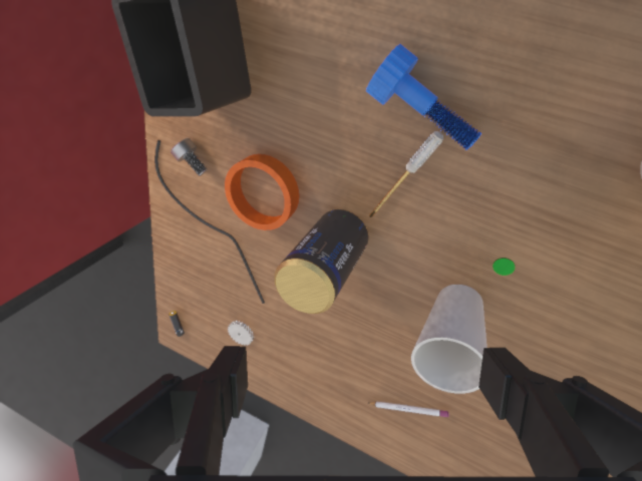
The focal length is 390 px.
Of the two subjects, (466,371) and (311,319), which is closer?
(466,371)

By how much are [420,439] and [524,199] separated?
427mm

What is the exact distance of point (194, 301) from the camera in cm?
67.1

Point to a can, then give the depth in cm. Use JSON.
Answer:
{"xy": [322, 262], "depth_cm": 37.5}

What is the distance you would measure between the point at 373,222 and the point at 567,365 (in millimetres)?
276

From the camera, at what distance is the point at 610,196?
13.77 inches

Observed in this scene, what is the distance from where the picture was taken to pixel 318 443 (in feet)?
7.38

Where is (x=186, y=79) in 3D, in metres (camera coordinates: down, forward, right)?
(-0.179, 0.434, -0.150)

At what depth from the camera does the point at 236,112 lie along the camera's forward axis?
457 millimetres

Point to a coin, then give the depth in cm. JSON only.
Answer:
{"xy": [504, 267], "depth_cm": 41.9}

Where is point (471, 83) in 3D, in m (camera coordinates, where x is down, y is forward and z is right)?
(-0.140, 0.349, 0.135)

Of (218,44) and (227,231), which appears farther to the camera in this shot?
(227,231)

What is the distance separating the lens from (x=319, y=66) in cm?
39.4

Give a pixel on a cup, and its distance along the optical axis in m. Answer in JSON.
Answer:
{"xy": [449, 357], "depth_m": 0.430}

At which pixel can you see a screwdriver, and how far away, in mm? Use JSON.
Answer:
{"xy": [415, 162], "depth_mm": 391}

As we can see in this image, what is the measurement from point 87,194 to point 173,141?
0.50m

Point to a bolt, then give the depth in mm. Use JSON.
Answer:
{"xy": [417, 95], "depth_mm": 340}

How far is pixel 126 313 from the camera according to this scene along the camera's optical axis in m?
2.37

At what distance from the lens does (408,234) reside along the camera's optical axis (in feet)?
1.47

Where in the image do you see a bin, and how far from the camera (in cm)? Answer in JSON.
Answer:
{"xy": [202, 50], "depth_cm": 35.8}

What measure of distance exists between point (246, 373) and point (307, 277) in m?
0.21

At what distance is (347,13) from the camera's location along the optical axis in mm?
360
